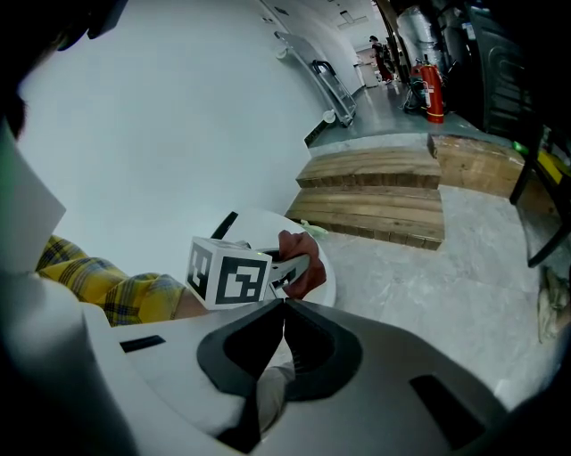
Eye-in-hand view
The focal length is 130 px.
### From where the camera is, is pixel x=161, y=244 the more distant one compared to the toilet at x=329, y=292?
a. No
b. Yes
b.

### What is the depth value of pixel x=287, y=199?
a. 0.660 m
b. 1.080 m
b.

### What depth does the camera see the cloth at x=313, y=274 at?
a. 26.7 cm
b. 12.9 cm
a.

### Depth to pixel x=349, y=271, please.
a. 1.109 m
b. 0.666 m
b.

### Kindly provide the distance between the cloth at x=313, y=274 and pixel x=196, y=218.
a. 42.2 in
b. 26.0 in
b.

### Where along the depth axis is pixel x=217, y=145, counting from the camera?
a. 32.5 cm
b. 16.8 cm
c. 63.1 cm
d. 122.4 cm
c.

